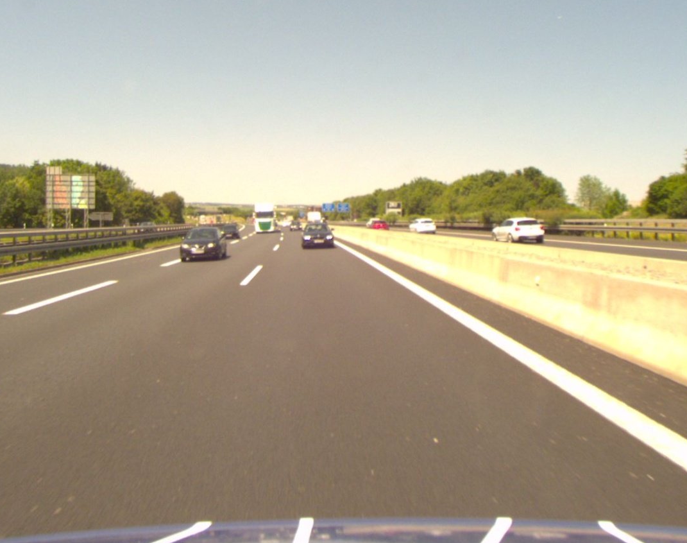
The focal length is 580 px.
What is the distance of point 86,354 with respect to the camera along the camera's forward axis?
7.55 m

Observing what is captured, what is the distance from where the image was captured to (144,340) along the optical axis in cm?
841

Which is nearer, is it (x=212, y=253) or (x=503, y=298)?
(x=503, y=298)

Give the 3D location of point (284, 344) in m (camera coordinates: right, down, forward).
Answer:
(-0.85, 0.96, 7.95)

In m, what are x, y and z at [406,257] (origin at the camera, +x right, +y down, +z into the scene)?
(1.99, -0.51, 19.84)

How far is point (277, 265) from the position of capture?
21736 millimetres

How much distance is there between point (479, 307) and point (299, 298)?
3821 millimetres

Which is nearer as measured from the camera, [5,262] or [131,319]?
[131,319]

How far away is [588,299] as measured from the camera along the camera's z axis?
7377mm

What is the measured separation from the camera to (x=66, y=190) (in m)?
68.4

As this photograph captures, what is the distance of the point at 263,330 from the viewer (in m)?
8.88

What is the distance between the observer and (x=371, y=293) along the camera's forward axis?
43.3ft

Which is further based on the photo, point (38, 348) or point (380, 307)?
point (380, 307)

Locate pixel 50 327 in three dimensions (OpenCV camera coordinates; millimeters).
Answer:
(-4979, 930, 9615)

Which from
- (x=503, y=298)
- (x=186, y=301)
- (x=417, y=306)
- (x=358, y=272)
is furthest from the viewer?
(x=358, y=272)

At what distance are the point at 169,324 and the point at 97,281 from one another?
9101 millimetres

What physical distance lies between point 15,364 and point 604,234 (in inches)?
1480

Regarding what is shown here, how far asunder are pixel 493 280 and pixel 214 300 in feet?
19.0

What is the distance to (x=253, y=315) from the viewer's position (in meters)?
10.4

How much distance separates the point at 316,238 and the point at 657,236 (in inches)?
743

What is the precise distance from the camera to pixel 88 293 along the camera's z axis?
568 inches

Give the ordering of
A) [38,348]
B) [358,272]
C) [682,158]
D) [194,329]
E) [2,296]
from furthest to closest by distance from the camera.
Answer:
[682,158], [358,272], [2,296], [194,329], [38,348]

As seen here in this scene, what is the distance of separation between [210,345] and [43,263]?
61.0 feet
